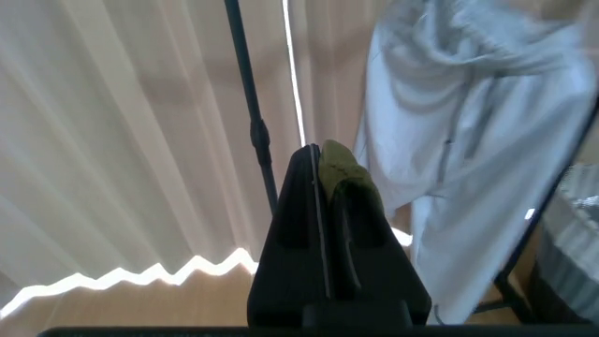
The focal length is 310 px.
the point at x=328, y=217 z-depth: 98 mm.
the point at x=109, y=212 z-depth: 1060 mm.
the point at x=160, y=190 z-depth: 1024 mm.
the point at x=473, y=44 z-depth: 481 mm.
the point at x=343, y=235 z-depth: 87 mm.
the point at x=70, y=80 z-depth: 754 mm.
